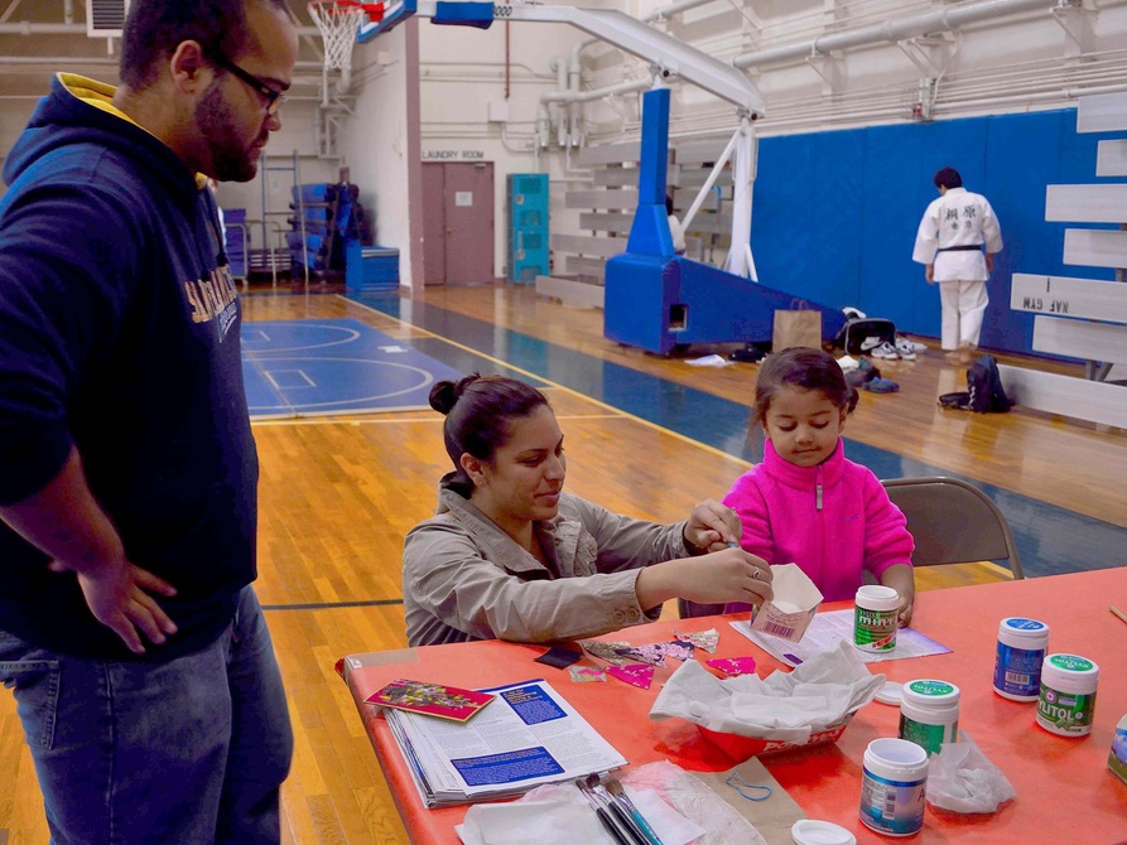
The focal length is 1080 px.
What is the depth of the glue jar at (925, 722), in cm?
148.6
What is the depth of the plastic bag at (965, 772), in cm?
140.6
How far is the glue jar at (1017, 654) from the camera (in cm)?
171.1
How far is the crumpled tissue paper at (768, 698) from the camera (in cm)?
158.7
